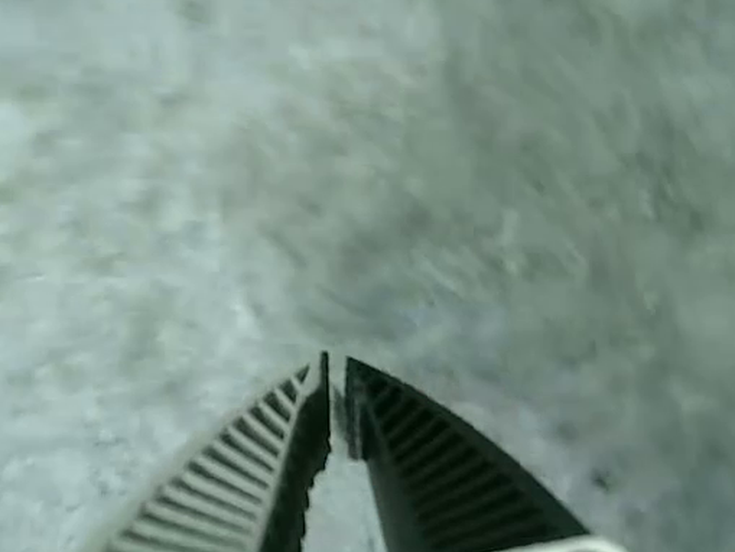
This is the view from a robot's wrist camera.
How far is pixel (12, 311) from pixel (273, 250)? Report lengths in cm. Answer in JSON.
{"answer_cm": 5.5}
From the camera, how far is pixel (140, 364)? Report lengths in cm. Answer in JSON.
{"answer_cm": 12.9}
Pixel (353, 393) to pixel (46, 427), how far? Report lengths in cm. Answer in JSON.
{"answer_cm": 6.3}
